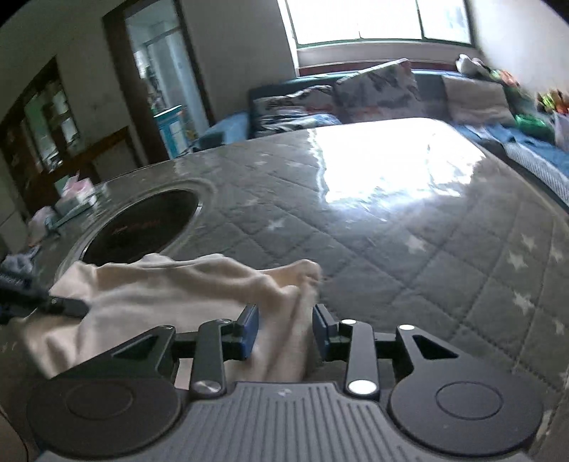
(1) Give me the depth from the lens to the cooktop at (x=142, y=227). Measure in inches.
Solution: 13.6 inches
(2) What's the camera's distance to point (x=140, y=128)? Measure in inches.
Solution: 80.9 inches
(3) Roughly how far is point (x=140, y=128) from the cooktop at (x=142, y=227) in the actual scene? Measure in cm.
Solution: 235.6 centimetres
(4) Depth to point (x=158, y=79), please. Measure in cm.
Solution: 304.9 centimetres
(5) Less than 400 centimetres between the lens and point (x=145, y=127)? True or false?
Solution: true
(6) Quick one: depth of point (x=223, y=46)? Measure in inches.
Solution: 60.4 inches
